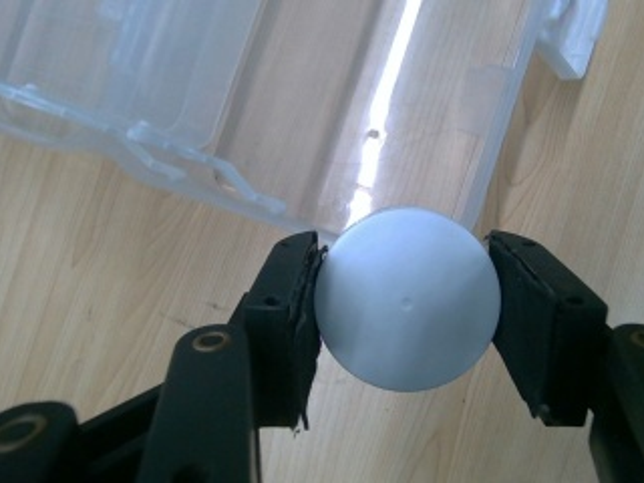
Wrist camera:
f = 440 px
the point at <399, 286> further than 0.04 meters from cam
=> yes
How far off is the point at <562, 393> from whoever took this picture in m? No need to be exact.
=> 0.07 meters
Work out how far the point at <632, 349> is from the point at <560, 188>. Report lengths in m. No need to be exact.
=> 0.24 meters
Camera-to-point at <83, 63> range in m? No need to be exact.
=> 0.35 meters
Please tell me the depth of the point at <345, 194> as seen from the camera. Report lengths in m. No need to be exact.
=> 0.30 meters
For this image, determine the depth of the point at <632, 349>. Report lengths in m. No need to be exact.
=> 0.06 meters
